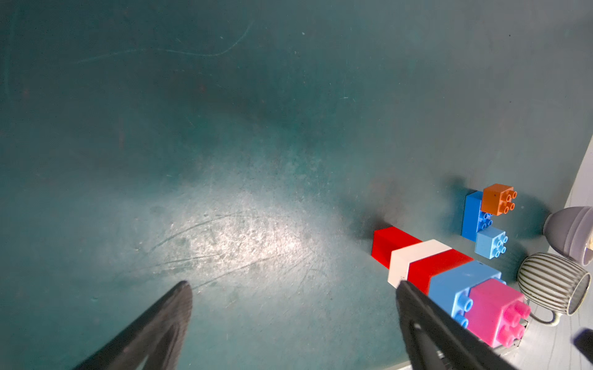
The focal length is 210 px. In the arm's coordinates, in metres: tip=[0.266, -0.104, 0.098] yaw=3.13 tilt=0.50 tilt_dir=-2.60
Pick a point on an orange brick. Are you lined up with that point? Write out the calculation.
Orange brick: pixel (499, 195)
Spot straight below the gripper: (250, 224)
Error right in the image: about 0.311 m
Error up in the image: about -0.007 m (as if seen from straight overhead; perspective puts the point's pixel above the landing spot)
Image right, in the arm's axes = (cos(yaw), sin(yaw)) = (cos(3.13), sin(3.13)) = (-1.000, 0.012)
Image up, in the arm's axes = (-sin(yaw), cos(yaw)) = (-0.012, -1.000)
Move = error right * image right + error up * image up = 0.311 * (-1.000, 0.012) + (-0.007) * (-0.012, -1.000) = (-0.311, 0.011) m
Goal = tip + move = (0.266, -0.104) + (-0.311, 0.011) = (-0.045, -0.093) m
Length of the move = sqrt((-0.311)^2 + 0.011^2) = 0.311 m
Lined up (within 0.02 m)? 0.311 >= 0.02, so no
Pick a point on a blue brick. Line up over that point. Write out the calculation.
Blue brick: pixel (491, 239)
Spot straight below the gripper: (250, 224)
Error right in the image: about 0.318 m
Error up in the image: about -0.066 m
Image right, in the arm's axes = (cos(yaw), sin(yaw)) = (cos(3.13), sin(3.13)) = (-1.000, 0.012)
Image up, in the arm's axes = (-sin(yaw), cos(yaw)) = (-0.012, -1.000)
Move = error right * image right + error up * image up = 0.318 * (-1.000, 0.012) + (-0.066) * (-0.012, -1.000) = (-0.317, 0.070) m
Goal = tip + move = (0.266, -0.104) + (-0.317, 0.070) = (-0.051, -0.034) m
Length of the move = sqrt((-0.317)^2 + 0.070^2) = 0.325 m
Lined up before moving (within 0.02 m)? 0.325 >= 0.02, so no
